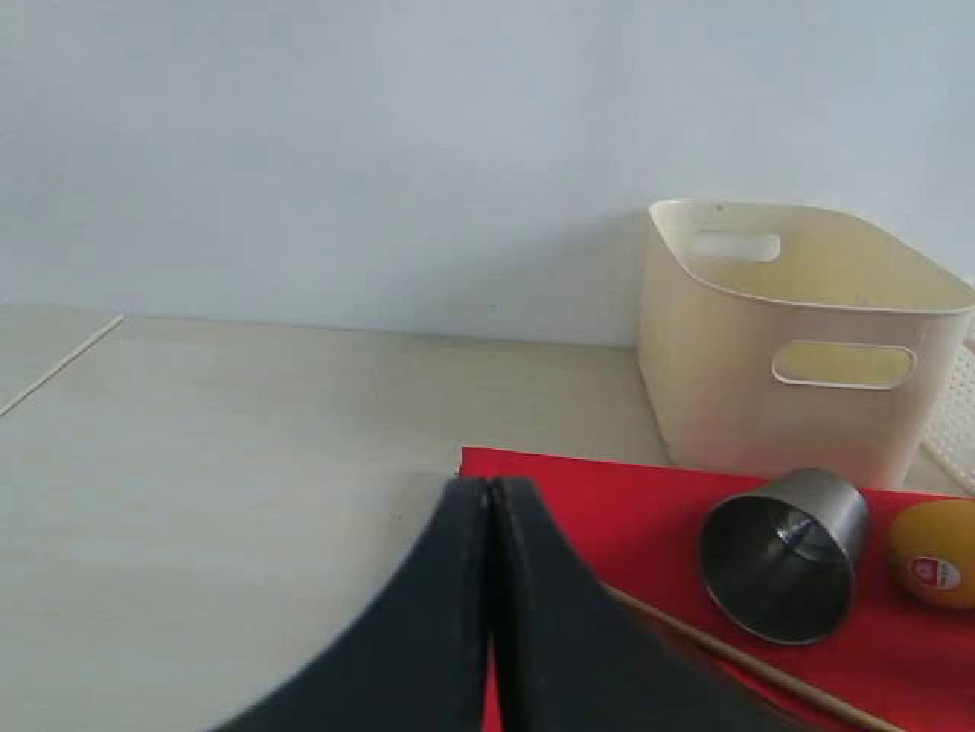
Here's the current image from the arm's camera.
Q1. Before approaching the cup, how far must I move horizontally and vertically to be lined up (inches)? Tell me briefly.
A1. Correction is 6.4 inches right and 7.3 inches down.

Q2. Where along the depth axis is the cup, counting from the camera (inches)? Tell me briefly.
A2. Its depth is about 16.2 inches.

Q3. I want to know how far the bin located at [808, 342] is from the camera. Use inches. Tell me briefly.
A3. Somewhere near 16.9 inches.

